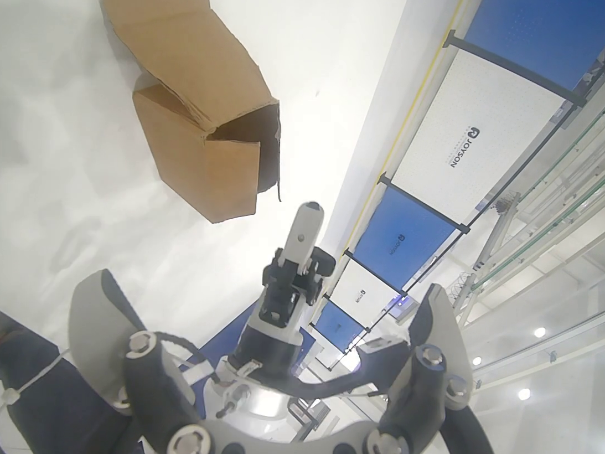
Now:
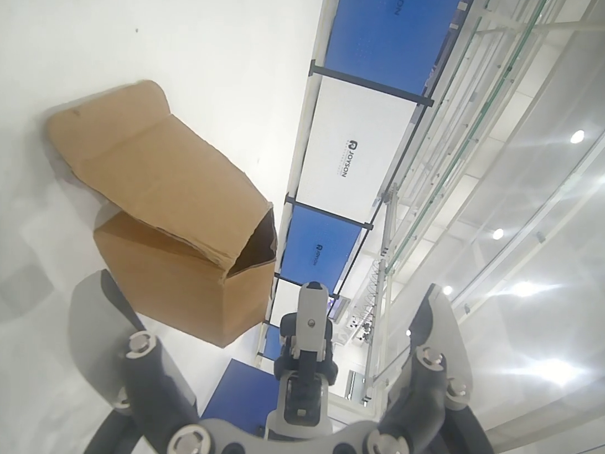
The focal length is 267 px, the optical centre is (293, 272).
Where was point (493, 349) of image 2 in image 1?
[568, 412]
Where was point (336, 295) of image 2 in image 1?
[404, 293]
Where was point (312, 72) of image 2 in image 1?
[448, 44]
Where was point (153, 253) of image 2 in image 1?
[164, 113]
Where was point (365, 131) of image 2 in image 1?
[493, 120]
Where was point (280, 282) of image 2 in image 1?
[351, 262]
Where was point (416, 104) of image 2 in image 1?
[564, 101]
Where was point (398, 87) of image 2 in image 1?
[547, 78]
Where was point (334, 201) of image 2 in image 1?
[434, 192]
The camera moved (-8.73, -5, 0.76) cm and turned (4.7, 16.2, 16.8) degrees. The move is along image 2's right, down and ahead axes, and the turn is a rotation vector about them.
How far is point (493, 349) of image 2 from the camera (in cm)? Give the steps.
In image 1: (568, 412)
Lens distortion: too large to triangulate
Estimated depth ≈ 484.4 cm
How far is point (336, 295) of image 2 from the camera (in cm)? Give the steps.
In image 1: (404, 293)
Lens distortion: small
Corrected for the turn = (404, 293) rotated by (-4.7, -16.2, -16.8) degrees = (328, 292)
Parallax in x = 328 − 336 = -8 px, too small to triangulate
Estimated depth ≈ 448.8 cm
